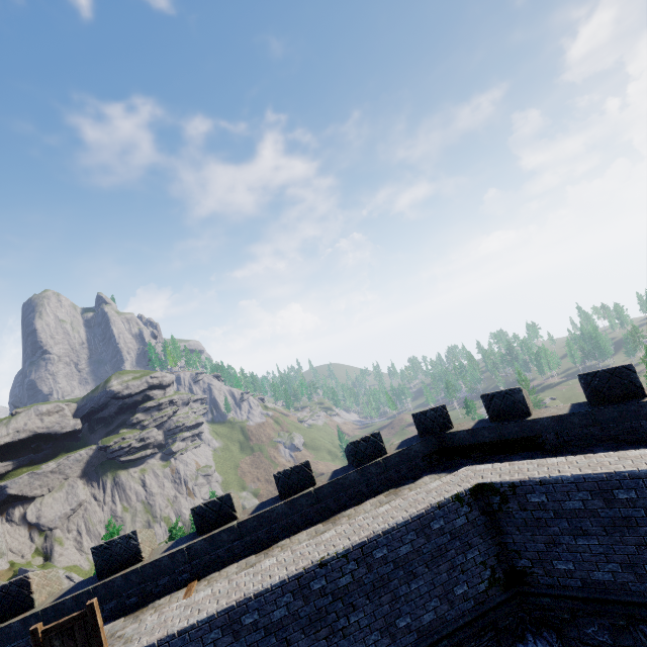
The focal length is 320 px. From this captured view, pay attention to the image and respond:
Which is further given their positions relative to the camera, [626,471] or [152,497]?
[152,497]

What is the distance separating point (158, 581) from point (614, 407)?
1469cm

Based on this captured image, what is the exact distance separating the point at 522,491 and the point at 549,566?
171 cm

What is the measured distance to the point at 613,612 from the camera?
6.88 metres

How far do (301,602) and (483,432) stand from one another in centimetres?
802

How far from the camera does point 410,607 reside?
23.9 feet

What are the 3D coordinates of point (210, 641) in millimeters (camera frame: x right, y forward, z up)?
(-2274, 6527, -6415)

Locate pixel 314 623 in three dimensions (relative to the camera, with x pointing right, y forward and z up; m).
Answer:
(-0.18, 6.90, -6.39)

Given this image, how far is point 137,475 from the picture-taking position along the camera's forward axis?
7819cm

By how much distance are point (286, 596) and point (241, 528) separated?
166 inches

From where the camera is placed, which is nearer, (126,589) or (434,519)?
(434,519)

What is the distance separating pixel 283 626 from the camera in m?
6.79

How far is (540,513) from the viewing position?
24.2 ft

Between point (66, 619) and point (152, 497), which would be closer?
point (66, 619)

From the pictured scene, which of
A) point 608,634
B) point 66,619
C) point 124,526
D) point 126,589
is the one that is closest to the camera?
point 66,619

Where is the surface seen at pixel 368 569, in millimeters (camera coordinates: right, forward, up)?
(1010, 7262, -5526)

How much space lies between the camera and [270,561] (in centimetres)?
771

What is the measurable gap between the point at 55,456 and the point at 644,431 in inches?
3925

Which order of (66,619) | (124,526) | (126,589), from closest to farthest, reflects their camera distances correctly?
(66,619)
(126,589)
(124,526)

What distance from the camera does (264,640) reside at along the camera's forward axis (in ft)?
21.9

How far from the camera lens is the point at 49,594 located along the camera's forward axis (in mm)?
10000

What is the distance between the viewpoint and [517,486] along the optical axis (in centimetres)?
758

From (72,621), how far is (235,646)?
10.9 ft
